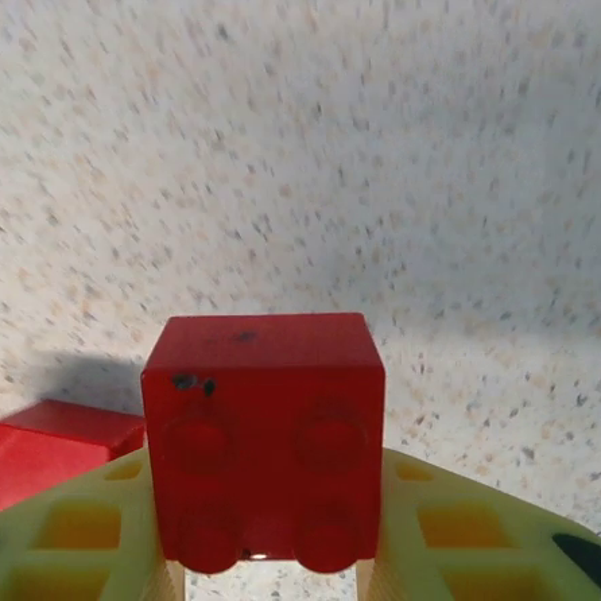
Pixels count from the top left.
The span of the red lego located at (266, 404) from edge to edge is 3 cm.
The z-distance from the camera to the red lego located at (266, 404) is 7 cm.
